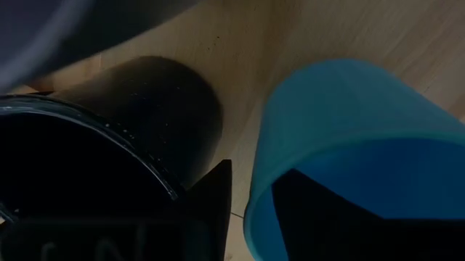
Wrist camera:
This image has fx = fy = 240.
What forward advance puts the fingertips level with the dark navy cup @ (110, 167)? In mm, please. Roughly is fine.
40 millimeters

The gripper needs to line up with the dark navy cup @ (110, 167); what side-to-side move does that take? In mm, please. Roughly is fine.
Left: 92 millimeters

